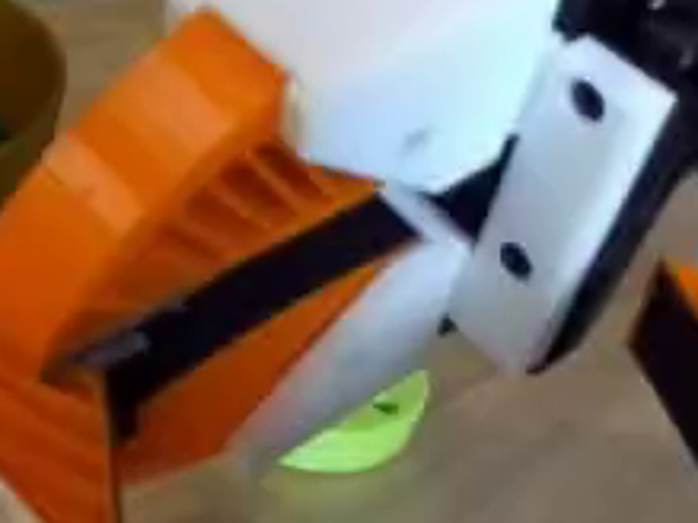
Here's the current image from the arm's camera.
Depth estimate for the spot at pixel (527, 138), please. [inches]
It's about 7.1 in away.

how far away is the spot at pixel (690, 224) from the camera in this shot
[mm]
It's roughly 620 mm from the lens.

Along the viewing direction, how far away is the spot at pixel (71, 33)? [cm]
Somewhere near 60.4 cm.

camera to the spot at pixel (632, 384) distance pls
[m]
Maybe 0.497 m.

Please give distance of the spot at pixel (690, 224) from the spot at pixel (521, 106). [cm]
~46.4 cm

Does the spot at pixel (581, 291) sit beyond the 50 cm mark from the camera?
no

